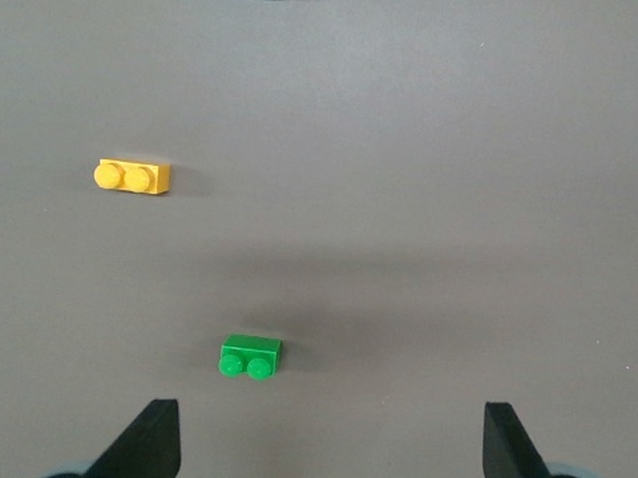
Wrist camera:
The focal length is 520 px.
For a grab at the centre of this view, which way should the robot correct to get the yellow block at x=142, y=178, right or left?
left

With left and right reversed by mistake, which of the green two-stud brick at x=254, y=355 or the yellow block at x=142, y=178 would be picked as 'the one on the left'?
the green two-stud brick

